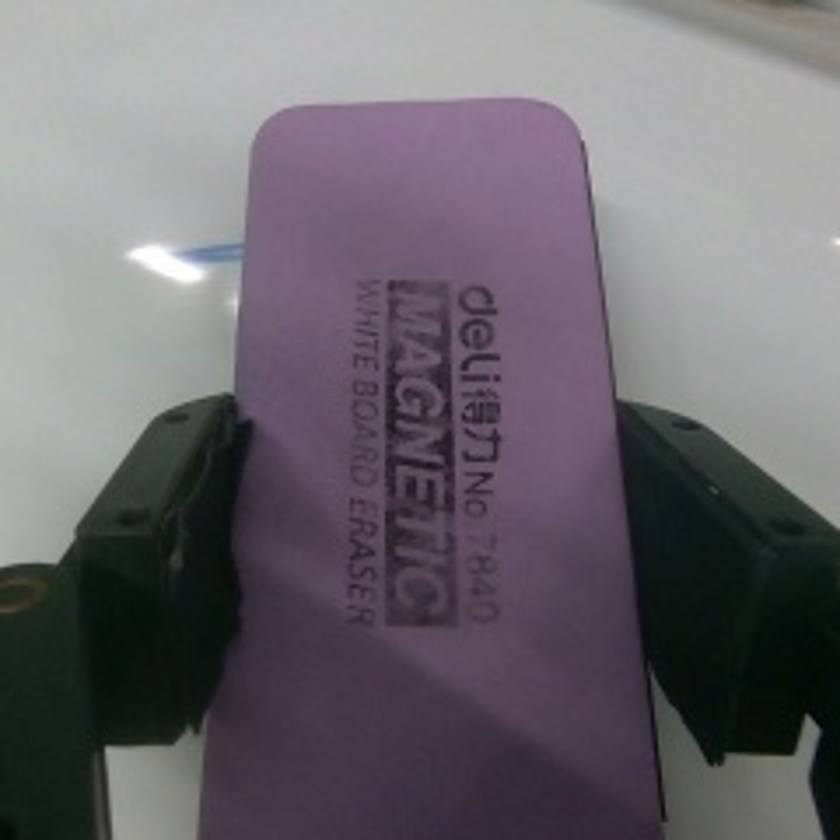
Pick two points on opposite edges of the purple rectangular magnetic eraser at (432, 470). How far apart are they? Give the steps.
Real span ≈ 4.2 cm
Opposite edges: (246, 470), (617, 470)
Span in the image = 617 - 246 = 371 px
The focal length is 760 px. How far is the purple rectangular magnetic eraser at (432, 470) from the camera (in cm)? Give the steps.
Distance = focal length * real span / span in the image = 760 * 4.2 / 371 = 8.6 cm
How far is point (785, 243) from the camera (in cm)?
13.8
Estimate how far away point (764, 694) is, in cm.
6.9
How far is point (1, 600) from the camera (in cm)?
6.3
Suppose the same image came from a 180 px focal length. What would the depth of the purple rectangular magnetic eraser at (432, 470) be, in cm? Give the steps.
Distance = focal length * real span / span in the image = 180 * 4.2 / 371 = 2.0 cm
